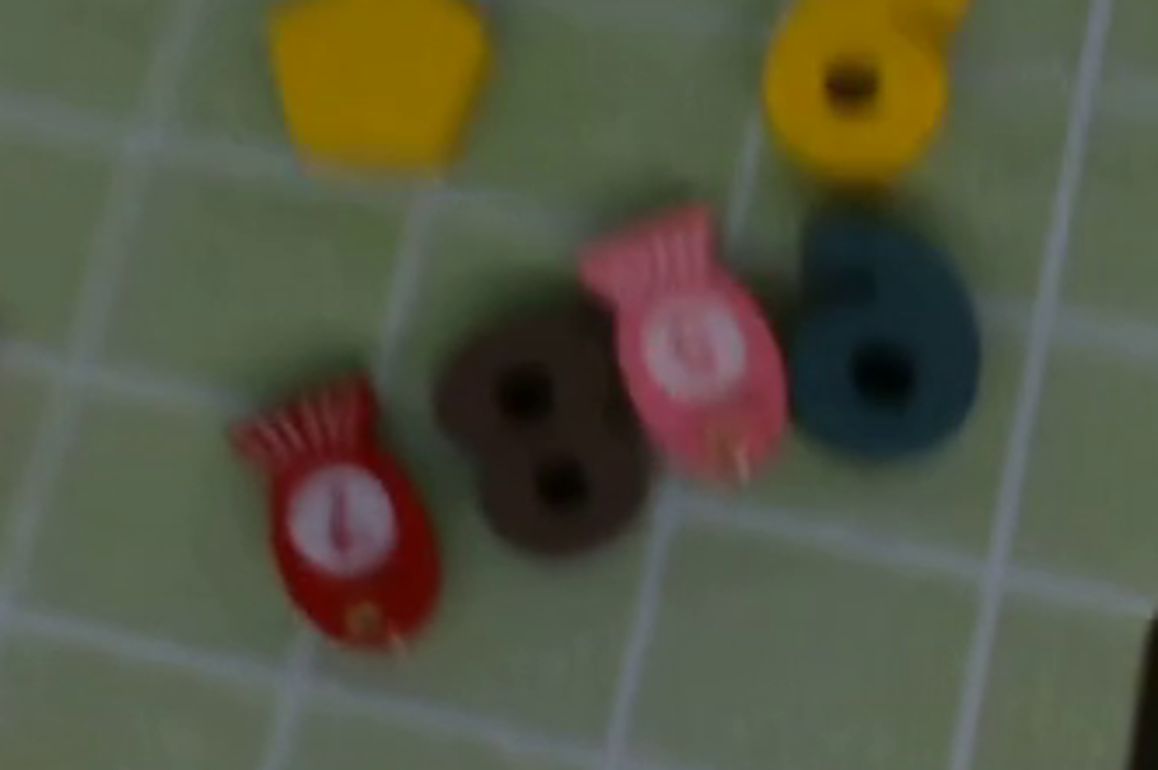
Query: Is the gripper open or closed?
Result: Can't tell; no gripper is clearly visible
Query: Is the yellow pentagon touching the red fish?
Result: No, they're apart
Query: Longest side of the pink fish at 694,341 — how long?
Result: 4.4 centimetres
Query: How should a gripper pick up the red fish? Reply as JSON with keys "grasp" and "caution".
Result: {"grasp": "pinch across the sides of its body", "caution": "avoid bumping the brown number beside it"}
